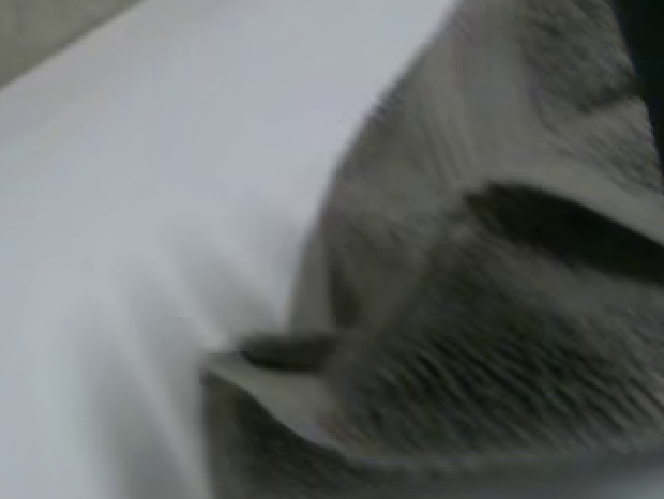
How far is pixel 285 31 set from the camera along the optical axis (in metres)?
0.469

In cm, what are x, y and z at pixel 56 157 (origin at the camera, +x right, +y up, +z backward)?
(-16.0, 5.3, -47.5)

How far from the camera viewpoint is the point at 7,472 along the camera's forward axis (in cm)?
27.4

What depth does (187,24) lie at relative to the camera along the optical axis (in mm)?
563

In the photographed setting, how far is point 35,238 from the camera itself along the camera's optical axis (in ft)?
1.315

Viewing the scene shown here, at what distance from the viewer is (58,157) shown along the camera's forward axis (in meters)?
0.473

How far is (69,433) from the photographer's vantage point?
276 millimetres

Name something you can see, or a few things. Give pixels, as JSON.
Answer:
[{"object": "towel", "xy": [483, 318]}]

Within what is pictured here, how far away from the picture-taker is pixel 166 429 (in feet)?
0.841

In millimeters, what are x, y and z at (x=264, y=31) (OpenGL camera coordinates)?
(-40, 129, -486)

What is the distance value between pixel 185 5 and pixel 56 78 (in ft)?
0.363

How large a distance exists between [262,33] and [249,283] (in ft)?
0.761

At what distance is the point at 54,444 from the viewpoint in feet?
0.900
